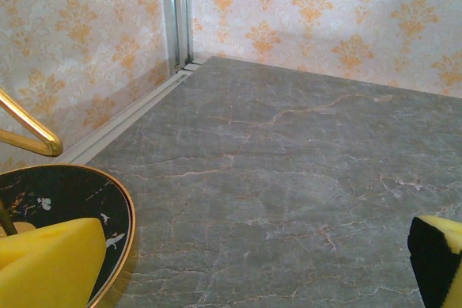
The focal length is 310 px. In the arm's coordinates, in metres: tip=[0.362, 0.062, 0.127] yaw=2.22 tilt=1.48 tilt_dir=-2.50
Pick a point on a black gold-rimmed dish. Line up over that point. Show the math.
Black gold-rimmed dish: pixel (71, 201)
Spot straight below the gripper: below the picture
Error right in the picture ≈ -0.125 m
Error up in the picture ≈ 0.097 m
Picture right, in the arm's axes = (cos(yaw), sin(yaw)) = (cos(2.22), sin(2.22)) = (-0.605, 0.797)
Picture up, in the arm's axes = (-sin(yaw), cos(yaw)) = (-0.797, -0.605)
Move = error right × picture right + error up × picture up = -0.125 × (-0.605, 0.797) + 0.097 × (-0.797, -0.605) = (-0.002, -0.158) m
Goal = tip + move = (0.362, 0.062) + (-0.002, -0.158) = (0.360, -0.096) m
Distance to move = √((-0.002)² + (-0.158)²) = 0.158 m
Lined up already (within 0.02 m)? 0.158 ≥ 0.02, so no
